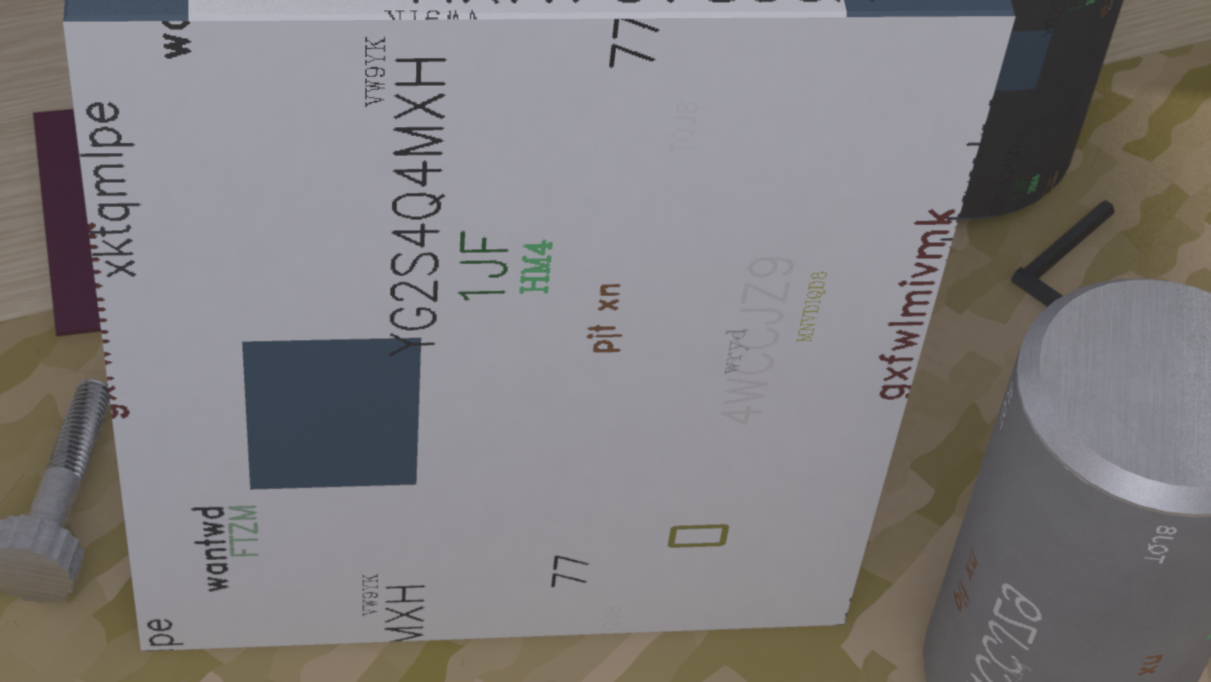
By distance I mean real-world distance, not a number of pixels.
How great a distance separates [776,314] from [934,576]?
5.50 inches

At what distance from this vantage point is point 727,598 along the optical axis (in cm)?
60.3

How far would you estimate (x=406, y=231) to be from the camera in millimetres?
488

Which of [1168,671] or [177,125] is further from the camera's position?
[1168,671]

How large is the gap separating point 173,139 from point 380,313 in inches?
2.61

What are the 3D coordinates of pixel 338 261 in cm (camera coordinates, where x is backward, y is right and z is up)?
(-49.3, -5.5, 1.6)

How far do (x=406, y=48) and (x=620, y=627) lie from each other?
8.21 inches

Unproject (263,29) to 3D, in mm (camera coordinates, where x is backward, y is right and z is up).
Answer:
(-442, -63, 57)

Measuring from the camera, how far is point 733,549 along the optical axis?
1.925ft

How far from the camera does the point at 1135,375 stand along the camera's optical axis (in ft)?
1.705

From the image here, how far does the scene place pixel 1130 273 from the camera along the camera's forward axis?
707 millimetres

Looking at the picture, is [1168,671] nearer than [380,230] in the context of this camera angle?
No

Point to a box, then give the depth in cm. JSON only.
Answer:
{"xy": [514, 302], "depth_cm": 50.8}

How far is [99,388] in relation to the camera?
2.063 feet

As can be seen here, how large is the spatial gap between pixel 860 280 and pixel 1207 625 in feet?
0.381

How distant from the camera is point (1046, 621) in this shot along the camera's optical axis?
0.543 metres

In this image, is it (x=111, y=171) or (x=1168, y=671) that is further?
(x=1168, y=671)

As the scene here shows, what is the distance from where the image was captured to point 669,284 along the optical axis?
20.01 inches
